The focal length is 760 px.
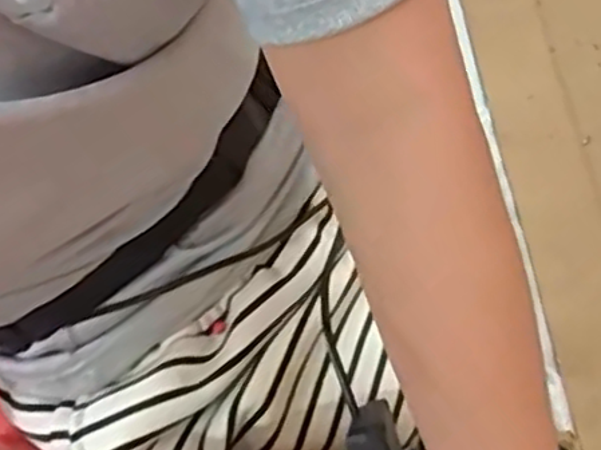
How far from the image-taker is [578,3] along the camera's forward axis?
17.40 inches

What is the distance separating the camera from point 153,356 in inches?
15.77

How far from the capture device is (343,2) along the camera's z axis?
0.199m

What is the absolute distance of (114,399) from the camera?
390mm

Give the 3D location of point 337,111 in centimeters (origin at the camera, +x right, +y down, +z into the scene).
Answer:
(1.1, -3.4, 22.5)

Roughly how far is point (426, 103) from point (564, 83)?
25.1 centimetres

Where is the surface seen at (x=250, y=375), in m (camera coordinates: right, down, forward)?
(-0.021, 0.072, 0.398)

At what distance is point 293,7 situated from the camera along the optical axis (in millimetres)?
203

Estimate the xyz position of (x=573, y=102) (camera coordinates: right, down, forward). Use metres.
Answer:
(0.159, -0.071, 0.422)

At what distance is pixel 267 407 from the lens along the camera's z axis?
0.398 m

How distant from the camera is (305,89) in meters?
0.229

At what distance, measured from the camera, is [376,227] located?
238mm

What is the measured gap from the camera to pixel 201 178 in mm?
363
